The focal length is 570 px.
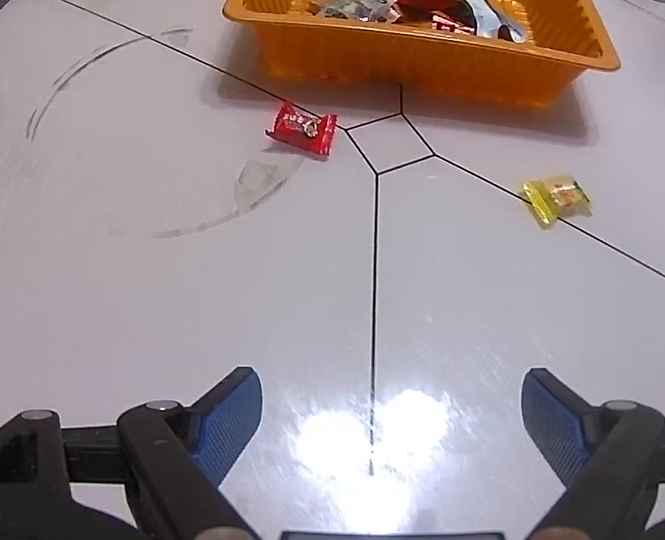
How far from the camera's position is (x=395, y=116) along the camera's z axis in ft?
1.31

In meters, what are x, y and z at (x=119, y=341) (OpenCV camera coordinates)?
(-0.116, 0.040, 0.296)

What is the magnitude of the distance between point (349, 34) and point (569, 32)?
18.6 cm

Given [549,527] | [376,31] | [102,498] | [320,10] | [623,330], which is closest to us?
[549,527]

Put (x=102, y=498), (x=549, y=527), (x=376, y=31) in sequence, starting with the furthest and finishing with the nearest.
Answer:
(x=376, y=31) > (x=102, y=498) > (x=549, y=527)

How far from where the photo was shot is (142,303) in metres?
0.31

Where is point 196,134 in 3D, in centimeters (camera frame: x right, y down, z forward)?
(-9.5, -9.2, 38.0)

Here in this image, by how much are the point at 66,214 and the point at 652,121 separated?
0.46m

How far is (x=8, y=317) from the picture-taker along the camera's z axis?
11.75 inches

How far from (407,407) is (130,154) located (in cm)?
24.4

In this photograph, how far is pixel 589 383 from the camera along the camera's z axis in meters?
0.29

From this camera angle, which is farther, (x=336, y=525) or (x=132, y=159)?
(x=132, y=159)

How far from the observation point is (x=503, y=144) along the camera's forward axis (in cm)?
39.0

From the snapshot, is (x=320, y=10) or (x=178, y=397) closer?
(x=178, y=397)

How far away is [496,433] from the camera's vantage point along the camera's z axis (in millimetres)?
277

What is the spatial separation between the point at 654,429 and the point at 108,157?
0.37 m

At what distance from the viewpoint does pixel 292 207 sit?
1.146 ft

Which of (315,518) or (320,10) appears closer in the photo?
(315,518)

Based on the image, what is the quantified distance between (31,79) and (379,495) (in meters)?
0.41

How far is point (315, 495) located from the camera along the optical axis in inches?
10.19

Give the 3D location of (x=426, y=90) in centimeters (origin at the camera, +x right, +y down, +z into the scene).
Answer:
(6.9, -13.6, 41.5)

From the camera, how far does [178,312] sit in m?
0.31

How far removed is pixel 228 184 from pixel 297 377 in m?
0.14
